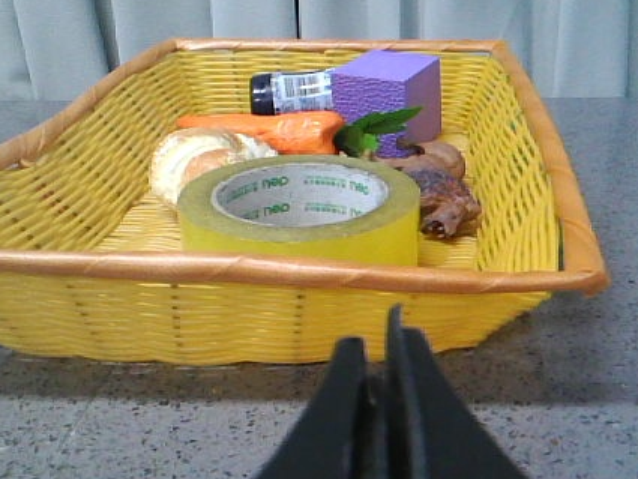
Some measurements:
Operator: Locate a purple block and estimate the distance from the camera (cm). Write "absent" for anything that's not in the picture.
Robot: (386, 87), 50.2 cm
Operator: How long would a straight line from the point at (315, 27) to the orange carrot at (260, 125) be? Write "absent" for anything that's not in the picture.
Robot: 25.8 cm.
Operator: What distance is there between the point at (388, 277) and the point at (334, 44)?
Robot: 40.0 cm.
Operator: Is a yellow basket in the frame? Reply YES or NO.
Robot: YES.
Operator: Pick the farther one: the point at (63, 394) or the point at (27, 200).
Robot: The point at (27, 200).
